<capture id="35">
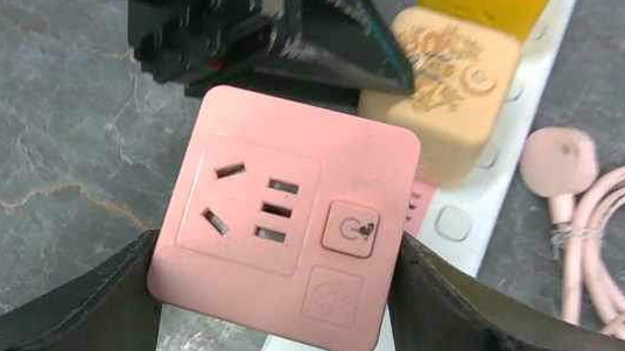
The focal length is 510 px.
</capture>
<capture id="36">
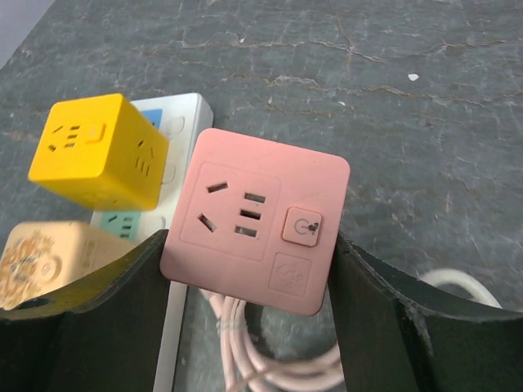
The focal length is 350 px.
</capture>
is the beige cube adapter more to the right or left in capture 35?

right

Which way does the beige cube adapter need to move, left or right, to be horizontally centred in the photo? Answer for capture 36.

right

